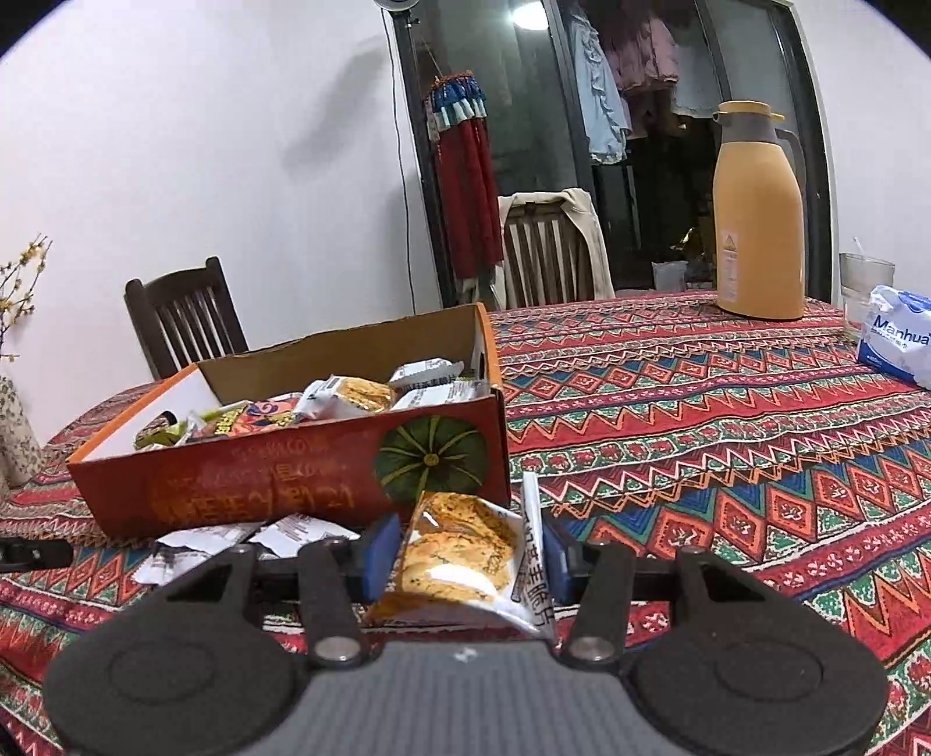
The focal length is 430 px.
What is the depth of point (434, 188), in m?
1.479
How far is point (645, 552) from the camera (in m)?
0.186
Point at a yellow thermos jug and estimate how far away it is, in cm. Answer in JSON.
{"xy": [757, 190], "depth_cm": 40.4}
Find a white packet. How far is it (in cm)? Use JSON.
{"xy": [434, 371], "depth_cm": 33.0}
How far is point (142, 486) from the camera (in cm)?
22.2
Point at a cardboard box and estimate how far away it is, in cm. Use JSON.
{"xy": [341, 471], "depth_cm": 21.6}
